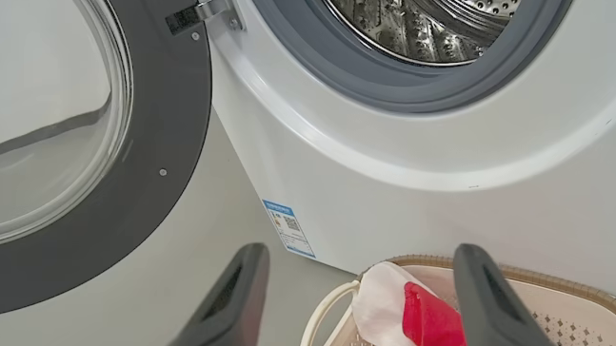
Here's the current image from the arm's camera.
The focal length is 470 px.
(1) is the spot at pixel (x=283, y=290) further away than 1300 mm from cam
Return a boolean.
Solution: False
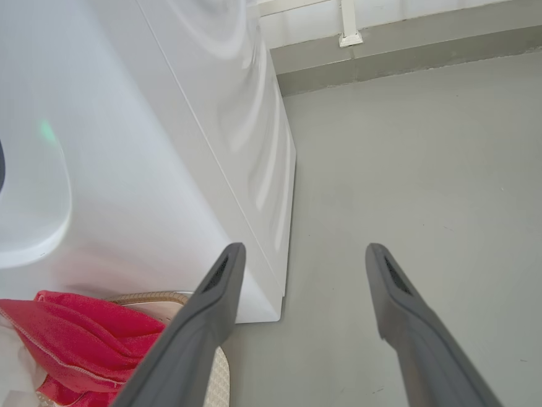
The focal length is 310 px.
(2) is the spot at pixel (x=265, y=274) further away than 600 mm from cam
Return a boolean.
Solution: False
